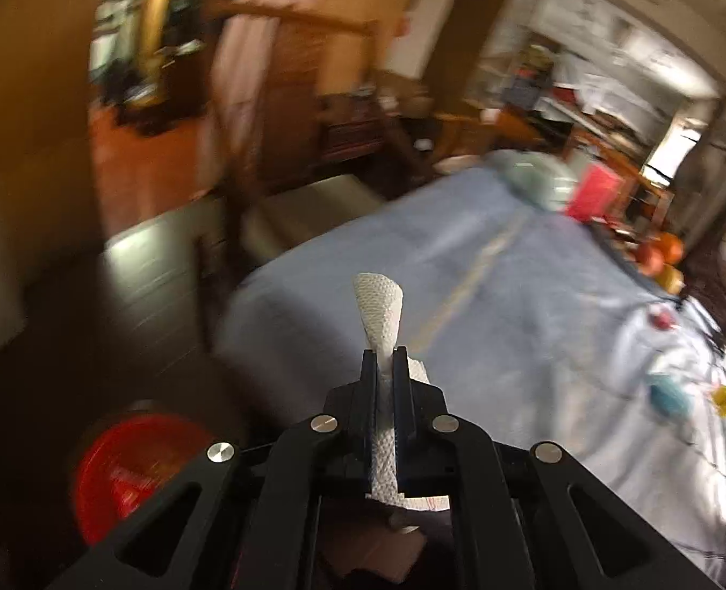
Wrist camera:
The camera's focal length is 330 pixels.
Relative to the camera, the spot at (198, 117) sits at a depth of 2.60 metres.
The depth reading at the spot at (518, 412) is 0.22 metres.
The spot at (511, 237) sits 0.42 metres from the camera.
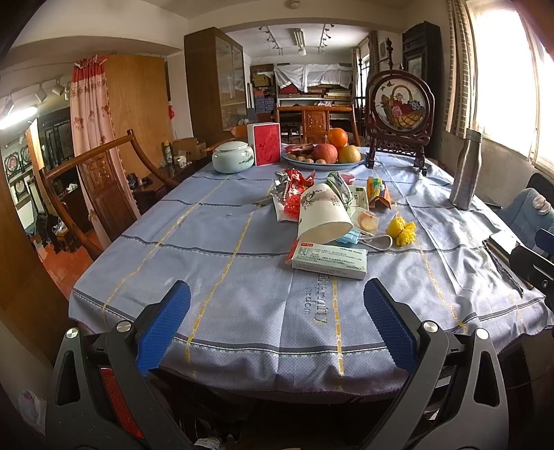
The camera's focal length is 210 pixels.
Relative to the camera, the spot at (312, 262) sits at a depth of 0.27 metres.
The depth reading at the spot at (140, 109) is 1.69 metres.
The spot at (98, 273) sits 0.26 metres from the camera.
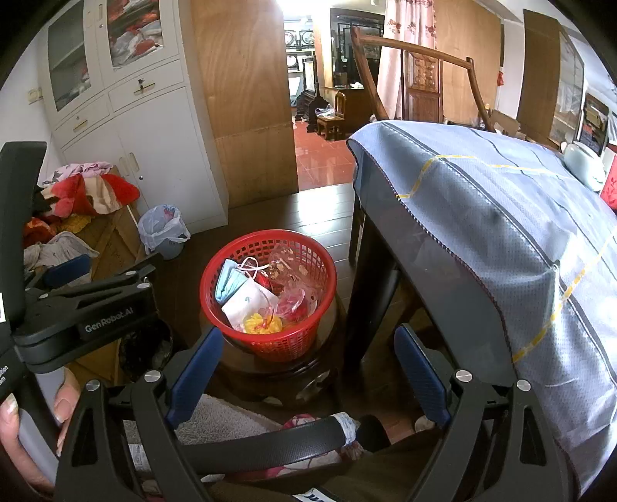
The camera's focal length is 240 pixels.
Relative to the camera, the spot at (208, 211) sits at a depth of 1.25 metres.
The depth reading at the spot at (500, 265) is 0.11 metres.
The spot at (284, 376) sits 0.44 metres from the camera.
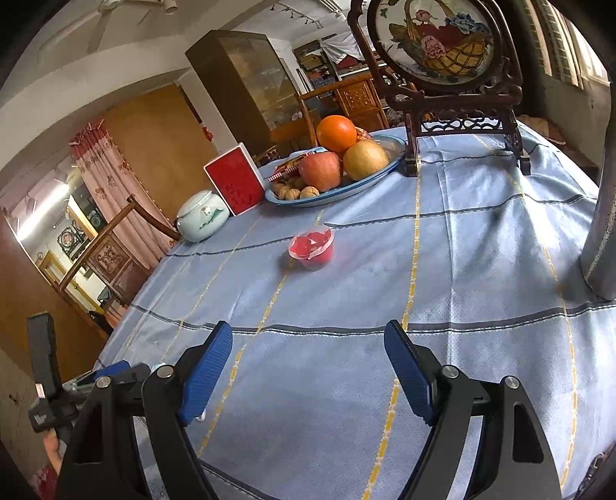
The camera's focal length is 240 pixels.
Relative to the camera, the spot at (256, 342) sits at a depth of 0.23 metres.
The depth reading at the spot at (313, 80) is 4.13 metres.
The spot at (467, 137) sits 0.37 metres from the camera.
